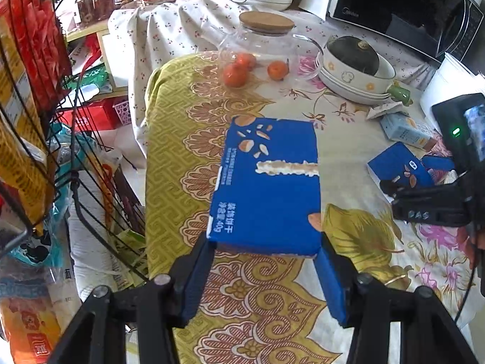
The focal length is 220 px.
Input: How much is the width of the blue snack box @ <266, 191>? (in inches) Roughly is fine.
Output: about 2in
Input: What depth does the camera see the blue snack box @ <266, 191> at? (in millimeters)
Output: about 115mm
